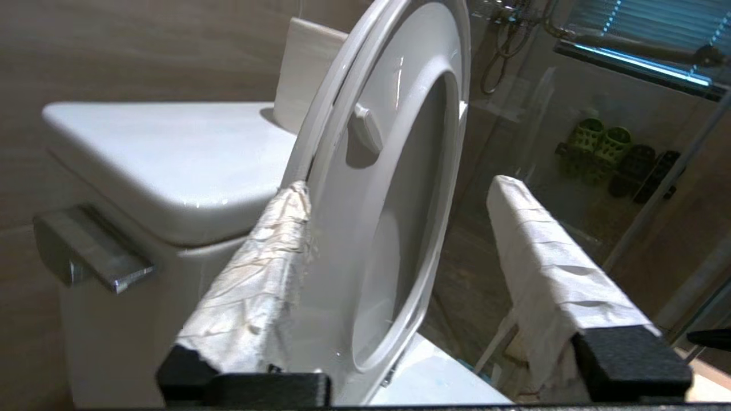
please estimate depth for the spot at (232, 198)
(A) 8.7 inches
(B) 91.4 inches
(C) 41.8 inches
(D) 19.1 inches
A
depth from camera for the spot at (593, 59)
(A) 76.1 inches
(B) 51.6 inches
B
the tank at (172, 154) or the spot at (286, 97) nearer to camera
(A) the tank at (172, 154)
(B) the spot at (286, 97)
A
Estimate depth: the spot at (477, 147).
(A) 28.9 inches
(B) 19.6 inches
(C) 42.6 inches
C
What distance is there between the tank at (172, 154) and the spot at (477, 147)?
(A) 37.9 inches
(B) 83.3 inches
A
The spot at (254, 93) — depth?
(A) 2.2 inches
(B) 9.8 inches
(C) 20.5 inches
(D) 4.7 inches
C
